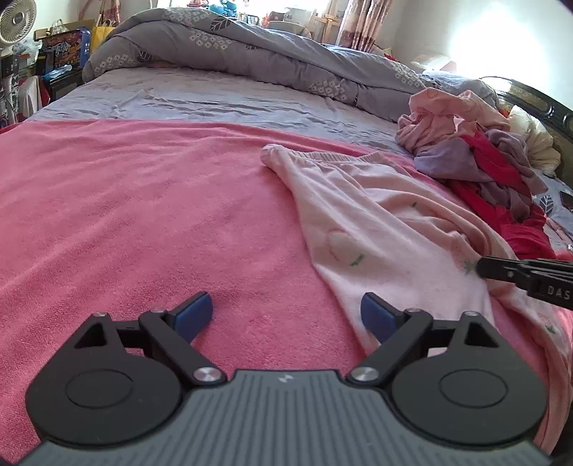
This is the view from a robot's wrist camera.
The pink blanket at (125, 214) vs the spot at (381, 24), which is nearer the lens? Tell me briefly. The pink blanket at (125, 214), it seems.
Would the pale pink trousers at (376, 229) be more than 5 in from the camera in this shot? yes
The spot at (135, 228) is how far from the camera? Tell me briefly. That's 7.0 in.
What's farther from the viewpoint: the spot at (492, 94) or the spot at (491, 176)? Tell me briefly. I'd go with the spot at (492, 94).
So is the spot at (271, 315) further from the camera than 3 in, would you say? yes
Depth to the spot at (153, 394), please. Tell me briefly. Maybe 1.9 in.
